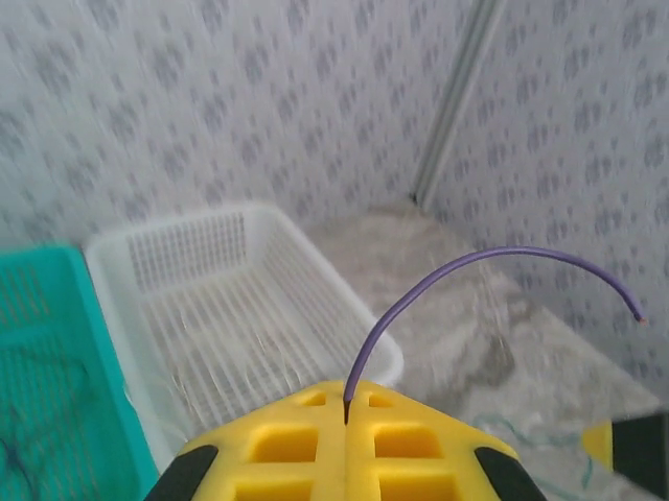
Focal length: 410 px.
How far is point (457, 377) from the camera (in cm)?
57.5
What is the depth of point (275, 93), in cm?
59.6
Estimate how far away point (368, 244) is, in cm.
77.0
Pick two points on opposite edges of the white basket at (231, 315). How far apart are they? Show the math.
Physical size ≈ 26.6 cm
Edges: (119, 359), (321, 256)
Apparent size = √((321 − 119)² + (359 − 256)²) = 227 px
